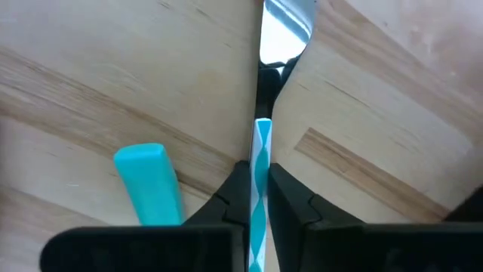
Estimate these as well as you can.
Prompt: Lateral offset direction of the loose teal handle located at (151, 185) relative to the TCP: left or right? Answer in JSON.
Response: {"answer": "left"}

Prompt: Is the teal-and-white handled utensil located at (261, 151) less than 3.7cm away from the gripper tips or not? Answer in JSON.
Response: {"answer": true}

